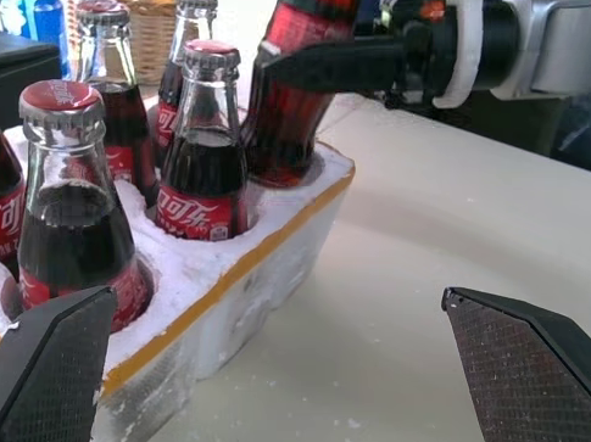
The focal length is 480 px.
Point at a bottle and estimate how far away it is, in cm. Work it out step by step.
Pixel: (201, 206)
Edges: (201, 40), (201, 239)
Span in pixels = 239 - 40 = 199 px
True span ≈ 9.9 cm
Depth = focal length * true span / span in pixels = 480 * 9.9 / 199 = 23.9 cm
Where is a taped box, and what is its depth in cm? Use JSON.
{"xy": [217, 291], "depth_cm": 23.8}
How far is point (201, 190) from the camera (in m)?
0.250
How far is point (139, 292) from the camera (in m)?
0.218
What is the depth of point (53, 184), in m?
0.173
